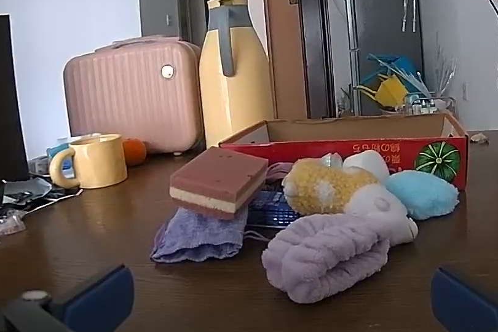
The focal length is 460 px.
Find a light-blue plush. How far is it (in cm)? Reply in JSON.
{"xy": [428, 195], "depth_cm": 47.1}
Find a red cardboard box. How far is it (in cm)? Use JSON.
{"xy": [431, 142], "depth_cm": 55.0}
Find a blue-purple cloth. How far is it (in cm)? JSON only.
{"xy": [192, 237], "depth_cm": 42.8}
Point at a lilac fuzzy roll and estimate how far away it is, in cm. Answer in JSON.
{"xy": [315, 259], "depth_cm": 31.8}
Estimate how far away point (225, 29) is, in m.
0.795
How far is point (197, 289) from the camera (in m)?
0.368
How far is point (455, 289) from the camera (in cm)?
12.1
